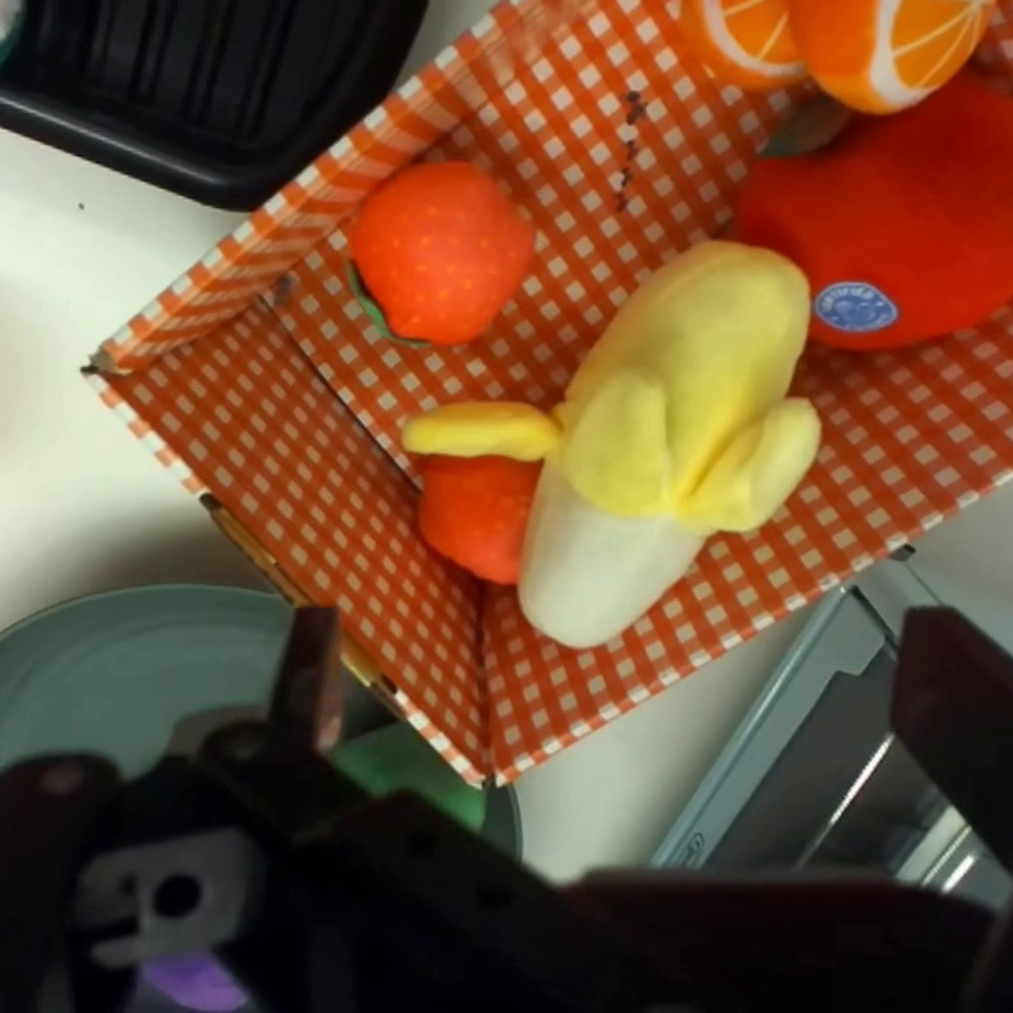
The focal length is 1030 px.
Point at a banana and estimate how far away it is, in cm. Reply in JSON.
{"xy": [661, 410], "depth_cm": 26.9}
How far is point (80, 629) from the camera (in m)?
0.40
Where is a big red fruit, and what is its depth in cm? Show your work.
Location: (894, 213)
Endpoints: (854, 117), (944, 334)
Span in pixels = √((944 − 854)² + (334 − 117)²) = 235 px
Real span ≈ 6.4 cm
Depth = focal length × real span / span in pixels = 1030 × 6.4 / 235 = 28.1 cm
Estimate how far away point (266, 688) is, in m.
0.42
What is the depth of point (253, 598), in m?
0.39
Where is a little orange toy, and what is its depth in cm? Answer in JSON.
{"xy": [477, 515], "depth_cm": 32.9}
